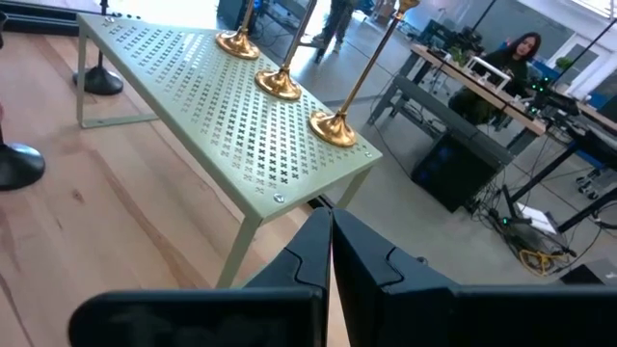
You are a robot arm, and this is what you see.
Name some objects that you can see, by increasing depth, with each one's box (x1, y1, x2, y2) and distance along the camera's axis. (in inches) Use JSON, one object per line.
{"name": "black round stand", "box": [0, 144, 45, 191], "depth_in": 13.0}
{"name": "gold candlestick", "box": [309, 0, 419, 147], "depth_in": 15.0}
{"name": "gold candlestick", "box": [255, 0, 317, 100], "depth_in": 16.1}
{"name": "gold candlestick", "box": [216, 0, 260, 60], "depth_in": 17.7}
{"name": "black round stand", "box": [72, 0, 123, 95], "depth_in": 19.2}
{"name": "wooden desk", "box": [412, 44, 546, 136], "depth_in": 93.2}
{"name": "black computer tower", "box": [412, 132, 501, 212], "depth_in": 95.3}
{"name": "yellow cable", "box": [519, 250, 564, 277], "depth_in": 100.4}

